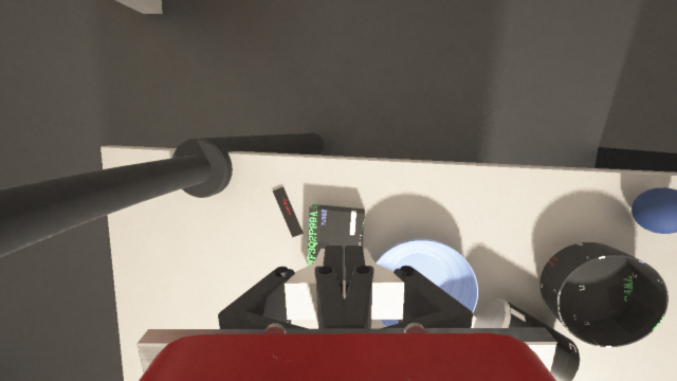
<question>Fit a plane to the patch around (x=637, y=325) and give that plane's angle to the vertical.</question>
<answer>1 degree</answer>
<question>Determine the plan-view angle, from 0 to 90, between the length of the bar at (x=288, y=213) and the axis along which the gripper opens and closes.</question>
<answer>69 degrees</answer>
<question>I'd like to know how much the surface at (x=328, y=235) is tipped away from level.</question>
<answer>0 degrees</answer>
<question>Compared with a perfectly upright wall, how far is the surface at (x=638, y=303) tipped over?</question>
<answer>3 degrees</answer>
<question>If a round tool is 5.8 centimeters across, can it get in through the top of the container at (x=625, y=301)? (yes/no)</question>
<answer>Yes</answer>
